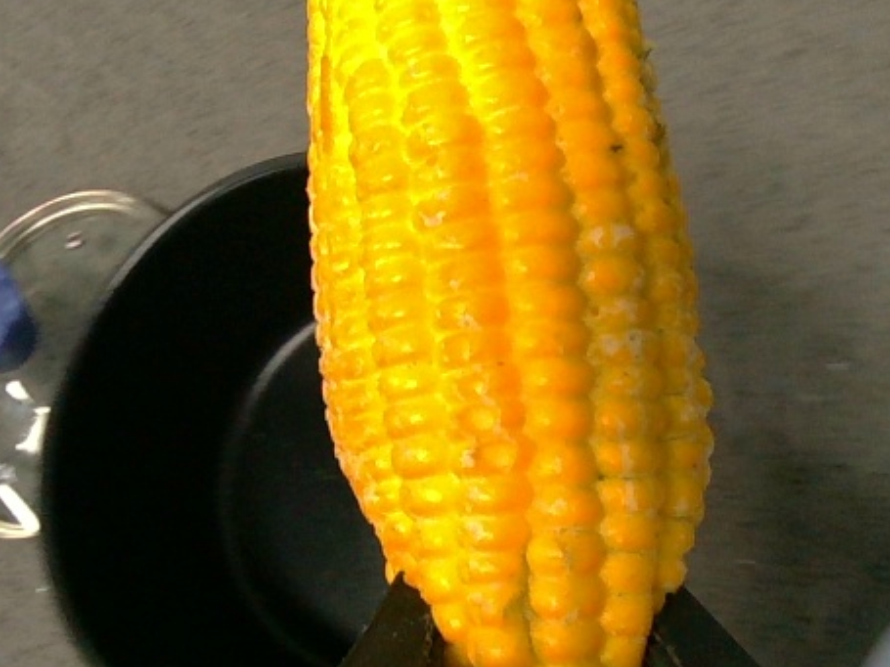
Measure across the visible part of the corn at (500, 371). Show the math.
Physical size ≈ 4.5 cm
Edges: (324, 389), (701, 351)
Size in the image = √((701 - 324)² + (389 - 351)²) = 379 px
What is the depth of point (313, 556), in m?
0.29
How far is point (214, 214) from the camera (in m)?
0.25
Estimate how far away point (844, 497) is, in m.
0.23
